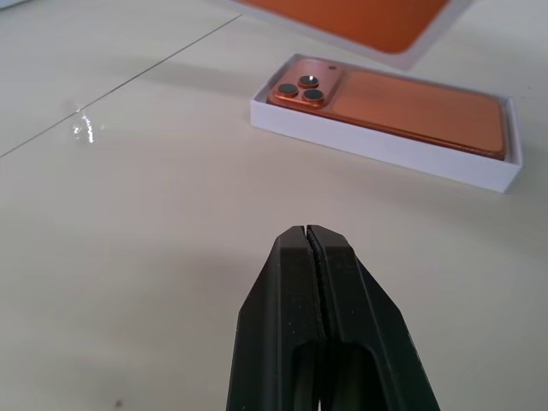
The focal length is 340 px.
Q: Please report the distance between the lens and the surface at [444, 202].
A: ~197 mm
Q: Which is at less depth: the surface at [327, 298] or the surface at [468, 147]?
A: the surface at [327, 298]
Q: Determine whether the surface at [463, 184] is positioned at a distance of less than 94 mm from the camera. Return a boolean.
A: false
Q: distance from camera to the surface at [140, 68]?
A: ~304 mm
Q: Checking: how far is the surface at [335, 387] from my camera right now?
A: ~62 mm
